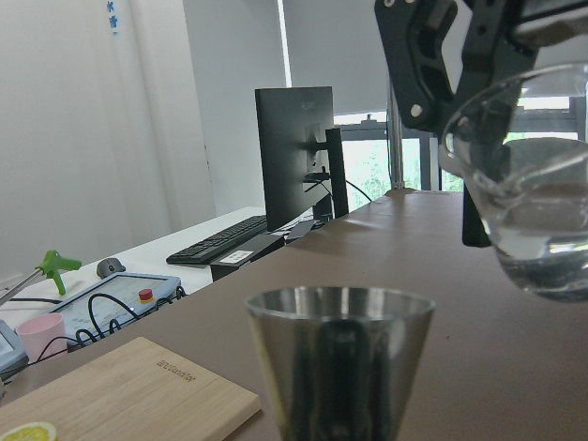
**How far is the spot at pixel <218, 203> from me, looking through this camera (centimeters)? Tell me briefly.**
The range from the camera to the spot at pixel <218, 203> is 246.7 centimeters.

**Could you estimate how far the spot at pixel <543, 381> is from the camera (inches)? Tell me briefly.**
The z-distance from the camera to the spot at pixel <543, 381> is 18.0 inches.

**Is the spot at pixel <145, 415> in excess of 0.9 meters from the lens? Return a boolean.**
false

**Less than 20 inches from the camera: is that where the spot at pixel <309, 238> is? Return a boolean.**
false

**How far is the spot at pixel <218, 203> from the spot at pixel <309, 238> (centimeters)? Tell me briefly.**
Going straight from the spot at pixel <218, 203> to the spot at pixel <309, 238> covers 153.0 centimeters.

